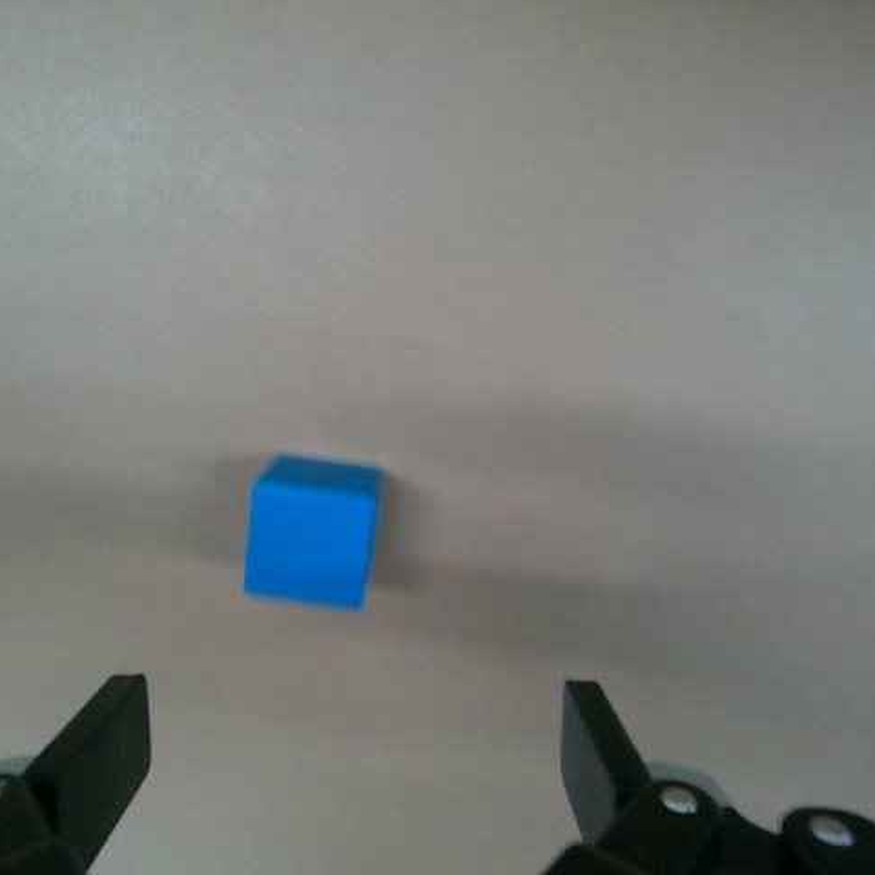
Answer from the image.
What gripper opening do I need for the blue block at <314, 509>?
5.1 centimetres
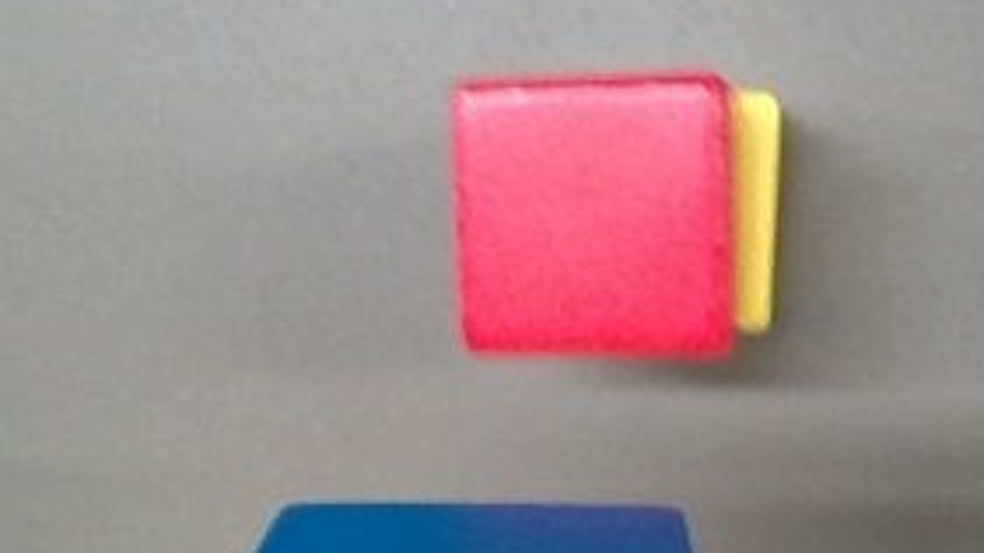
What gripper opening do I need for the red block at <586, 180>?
4.9 centimetres
